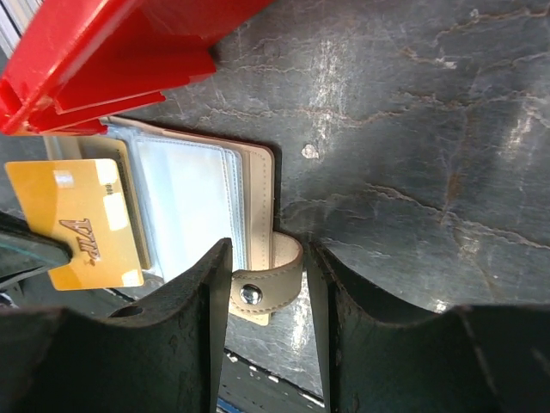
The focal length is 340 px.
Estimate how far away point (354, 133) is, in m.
0.124
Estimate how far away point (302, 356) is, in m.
0.193
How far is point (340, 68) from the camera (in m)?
0.117
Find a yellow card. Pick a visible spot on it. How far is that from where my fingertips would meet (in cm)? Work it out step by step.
Where the fingertips would meet: at (268, 247), depth ≈ 14.9 cm
Yellow card: at (71, 200), depth ≈ 17.9 cm
Forward = object depth − fingertip depth = 17.9 − 14.9 = 3.0 cm
Right of the fingertips ≈ -10.6 cm
Down from the fingertips ≈ -2.2 cm
Total distance = √(forward² + right² + down²) = √(3.0² + (-10.6)² + (-2.2)²) = 11.2 cm
